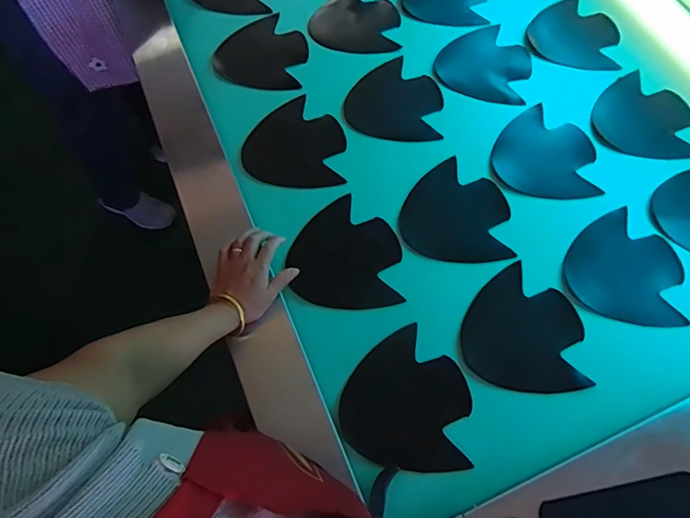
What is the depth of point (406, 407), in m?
0.646
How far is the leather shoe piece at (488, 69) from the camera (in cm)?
89.7
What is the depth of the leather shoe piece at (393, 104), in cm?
86.0
